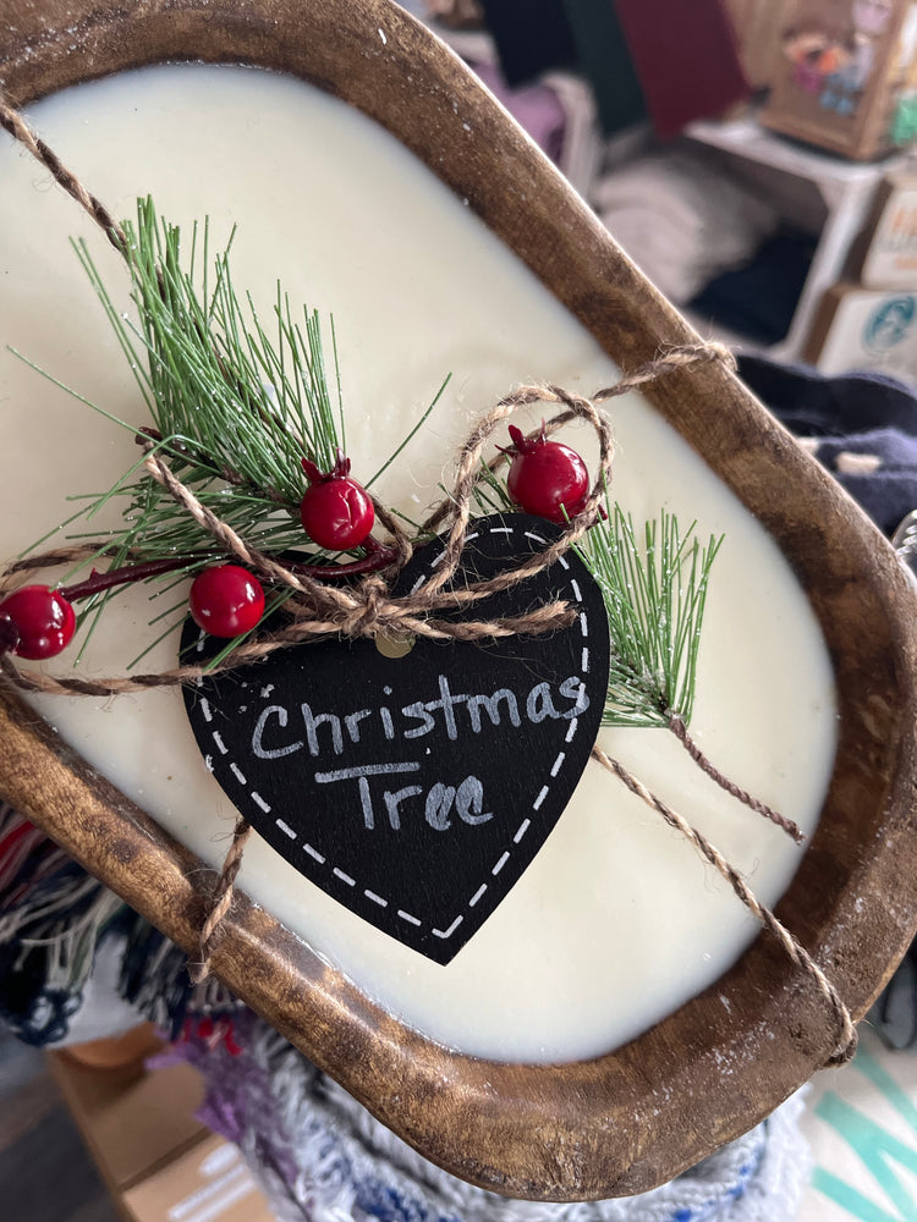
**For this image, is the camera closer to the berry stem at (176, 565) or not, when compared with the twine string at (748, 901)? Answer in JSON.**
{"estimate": true}

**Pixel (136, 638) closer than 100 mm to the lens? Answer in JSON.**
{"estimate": false}

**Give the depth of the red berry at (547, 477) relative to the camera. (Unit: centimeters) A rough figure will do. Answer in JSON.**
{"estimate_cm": 23}

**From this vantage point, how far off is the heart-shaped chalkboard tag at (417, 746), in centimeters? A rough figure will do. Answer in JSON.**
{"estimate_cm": 23}

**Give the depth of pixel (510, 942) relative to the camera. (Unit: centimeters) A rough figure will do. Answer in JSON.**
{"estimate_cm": 26}

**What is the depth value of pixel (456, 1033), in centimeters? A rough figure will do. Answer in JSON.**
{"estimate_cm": 26}

